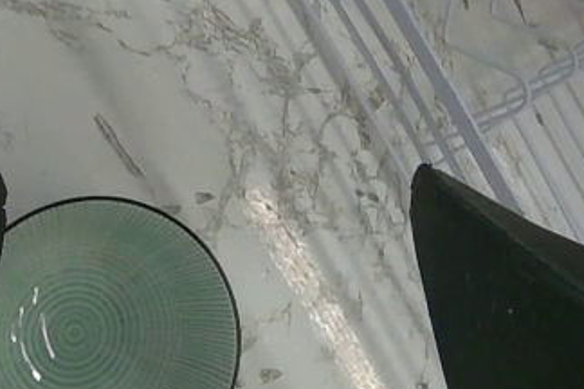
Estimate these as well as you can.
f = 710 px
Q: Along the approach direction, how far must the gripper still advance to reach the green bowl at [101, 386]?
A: 1.5 centimeters
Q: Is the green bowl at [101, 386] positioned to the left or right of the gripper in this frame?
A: left
